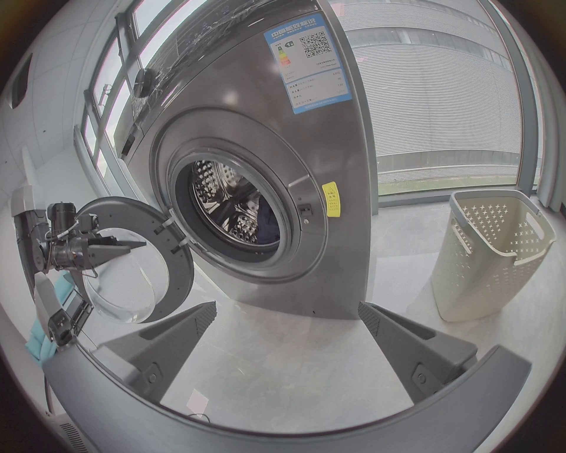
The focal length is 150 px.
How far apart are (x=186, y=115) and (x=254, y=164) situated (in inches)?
5.69

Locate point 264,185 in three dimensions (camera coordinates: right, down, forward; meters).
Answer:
(-0.030, -0.063, 0.234)

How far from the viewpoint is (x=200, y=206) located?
1.385 ft

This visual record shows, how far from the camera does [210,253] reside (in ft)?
1.535

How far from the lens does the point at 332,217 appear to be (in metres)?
0.228

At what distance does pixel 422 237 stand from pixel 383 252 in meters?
0.234

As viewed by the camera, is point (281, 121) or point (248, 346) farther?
point (248, 346)

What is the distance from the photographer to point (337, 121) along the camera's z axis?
0.475ft

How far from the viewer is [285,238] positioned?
0.960ft

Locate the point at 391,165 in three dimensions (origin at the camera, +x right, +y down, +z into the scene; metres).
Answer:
(0.626, -0.360, 0.749)

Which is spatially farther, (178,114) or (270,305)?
(270,305)

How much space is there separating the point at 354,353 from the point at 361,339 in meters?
0.051

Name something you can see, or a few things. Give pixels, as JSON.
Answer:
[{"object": "open door", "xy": [138, 259]}]

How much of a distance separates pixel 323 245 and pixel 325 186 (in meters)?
0.117

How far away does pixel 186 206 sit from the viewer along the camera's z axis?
367mm

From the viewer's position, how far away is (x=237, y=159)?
219mm

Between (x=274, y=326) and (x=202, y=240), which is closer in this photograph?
(x=202, y=240)

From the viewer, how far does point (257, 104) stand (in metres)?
0.156
